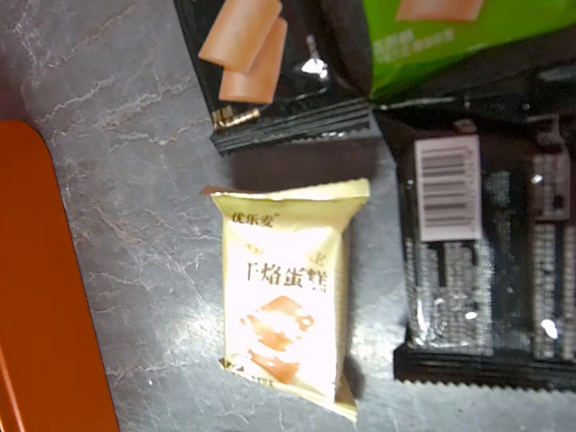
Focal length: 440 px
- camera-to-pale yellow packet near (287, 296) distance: 158 millimetres
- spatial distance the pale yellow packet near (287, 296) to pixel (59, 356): 116 millimetres
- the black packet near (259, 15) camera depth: 134 millimetres
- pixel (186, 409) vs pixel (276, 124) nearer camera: pixel (276, 124)
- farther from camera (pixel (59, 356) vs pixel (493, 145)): pixel (59, 356)
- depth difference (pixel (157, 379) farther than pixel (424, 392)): 41 millimetres
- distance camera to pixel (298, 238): 150 millimetres
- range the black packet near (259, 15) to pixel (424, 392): 130 millimetres
